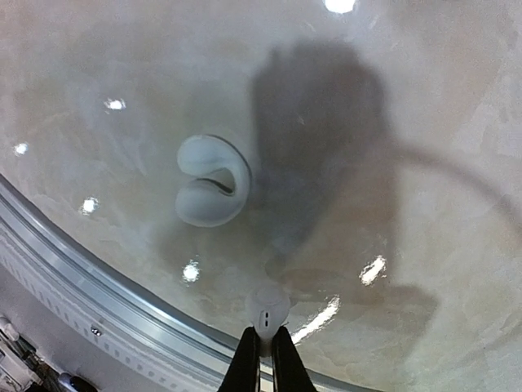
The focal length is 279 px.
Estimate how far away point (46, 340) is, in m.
0.277
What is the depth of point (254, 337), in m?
0.082
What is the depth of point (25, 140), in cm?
10.7
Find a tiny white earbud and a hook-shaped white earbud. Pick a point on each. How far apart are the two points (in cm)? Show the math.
Tiny white earbud: pixel (268, 310), depth ≈ 8.8 cm
Hook-shaped white earbud: pixel (209, 195), depth ≈ 8.3 cm
Gap in the image plane ≈ 4.2 cm
Depth gap = 8.8 − 8.3 = 0.5 cm
Straight-line distance = √(gap in the image plane² + depth gap²) = √(4.2² + 0.5²) = 4.2 cm
